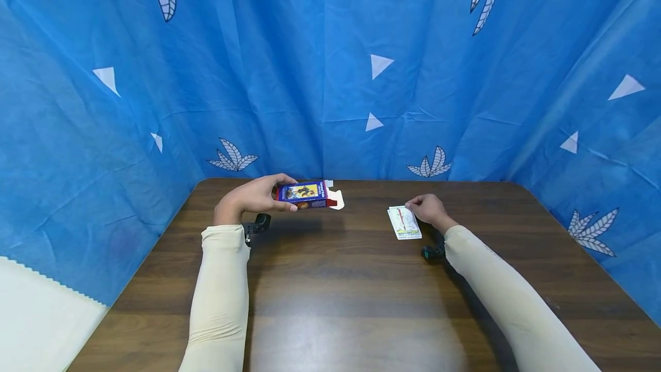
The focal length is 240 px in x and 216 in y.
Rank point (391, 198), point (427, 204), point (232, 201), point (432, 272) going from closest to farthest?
point (232, 201) → point (432, 272) → point (427, 204) → point (391, 198)

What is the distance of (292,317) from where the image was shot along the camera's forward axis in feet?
1.407

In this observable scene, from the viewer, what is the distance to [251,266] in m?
0.513

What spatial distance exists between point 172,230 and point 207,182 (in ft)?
0.651

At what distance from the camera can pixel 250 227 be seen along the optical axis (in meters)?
0.424

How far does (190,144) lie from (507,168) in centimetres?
91.8

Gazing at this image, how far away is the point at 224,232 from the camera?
37.9 centimetres

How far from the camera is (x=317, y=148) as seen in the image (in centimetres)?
65.2

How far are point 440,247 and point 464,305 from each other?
0.121 m

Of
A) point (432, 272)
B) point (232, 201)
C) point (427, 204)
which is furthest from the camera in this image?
point (427, 204)

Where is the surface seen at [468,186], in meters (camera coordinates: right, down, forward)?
(0.425, 0.002, 0.733)

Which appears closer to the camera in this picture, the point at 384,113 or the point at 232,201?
the point at 232,201

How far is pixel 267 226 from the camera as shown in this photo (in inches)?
17.84

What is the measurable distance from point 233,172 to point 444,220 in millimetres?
598

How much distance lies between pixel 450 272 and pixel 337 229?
0.268 metres

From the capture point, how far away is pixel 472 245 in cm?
43.3

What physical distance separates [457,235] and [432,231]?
0.116 metres

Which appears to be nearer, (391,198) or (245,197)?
(245,197)

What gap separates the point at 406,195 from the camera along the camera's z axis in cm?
70.5

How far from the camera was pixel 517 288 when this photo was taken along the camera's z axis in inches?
13.67

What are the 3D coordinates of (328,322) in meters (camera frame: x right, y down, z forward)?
(-0.006, 0.271, 0.424)

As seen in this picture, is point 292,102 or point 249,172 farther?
point 249,172

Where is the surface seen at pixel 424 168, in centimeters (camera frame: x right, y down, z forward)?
(27.8, -5.8, 70.8)
